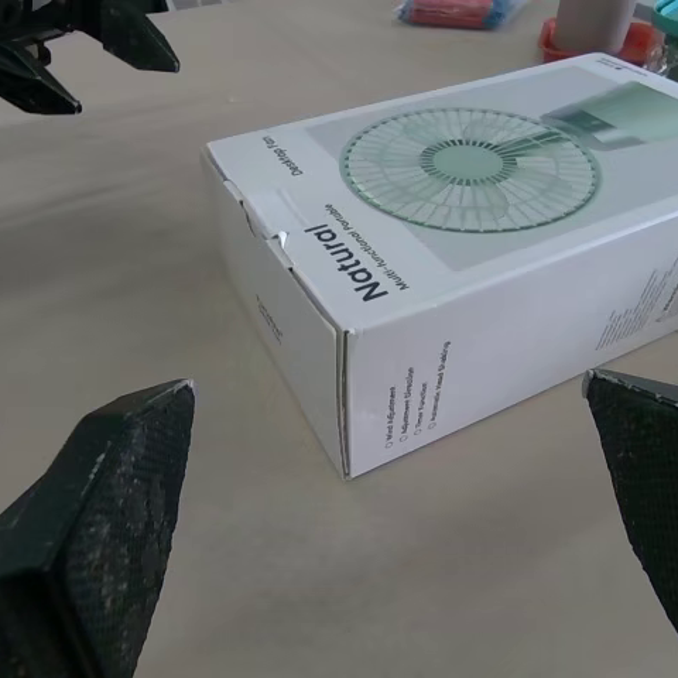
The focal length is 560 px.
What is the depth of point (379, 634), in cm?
18.4
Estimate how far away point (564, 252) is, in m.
0.198
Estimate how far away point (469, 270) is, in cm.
19.1
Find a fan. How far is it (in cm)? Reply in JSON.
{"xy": [466, 170], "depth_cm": 23.8}
